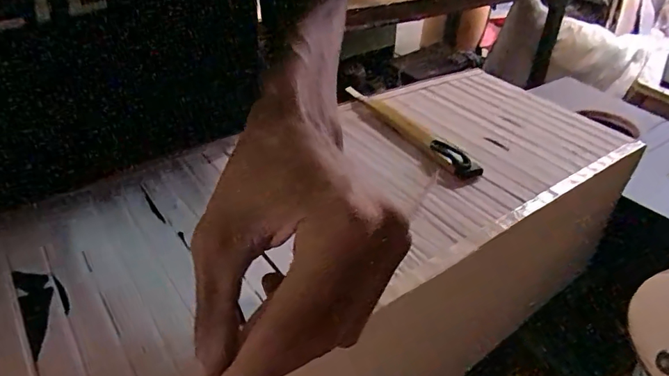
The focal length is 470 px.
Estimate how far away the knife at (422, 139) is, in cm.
39.6
